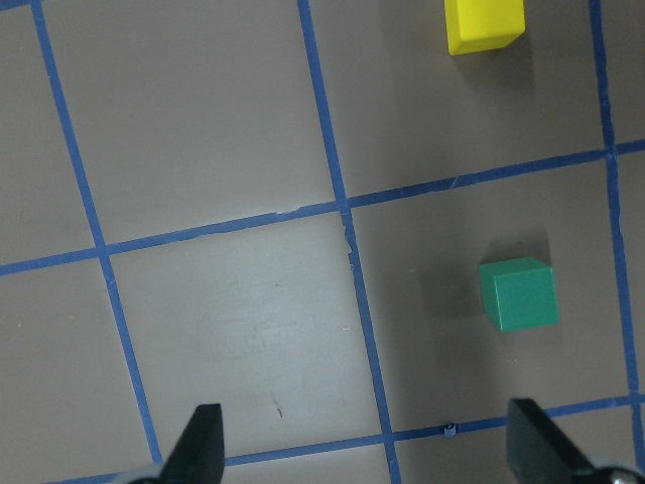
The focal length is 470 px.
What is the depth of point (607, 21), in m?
0.397
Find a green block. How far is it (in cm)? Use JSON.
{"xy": [518, 286], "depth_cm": 38.8}
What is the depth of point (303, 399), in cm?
46.7
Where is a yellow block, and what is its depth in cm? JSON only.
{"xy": [478, 24], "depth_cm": 35.7}
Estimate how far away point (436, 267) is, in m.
0.438
